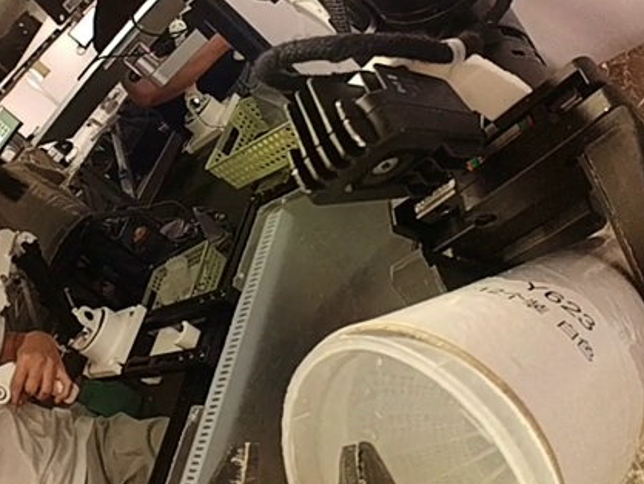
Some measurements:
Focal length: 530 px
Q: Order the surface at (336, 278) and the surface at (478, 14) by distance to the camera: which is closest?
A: The surface at (478, 14).
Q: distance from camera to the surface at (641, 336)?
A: 12.0cm.
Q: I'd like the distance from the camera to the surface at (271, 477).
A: 56.6cm.
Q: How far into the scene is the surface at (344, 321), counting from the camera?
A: 64.1cm.
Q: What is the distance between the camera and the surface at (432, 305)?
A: 9.9cm.
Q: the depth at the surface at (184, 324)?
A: 86.4cm.
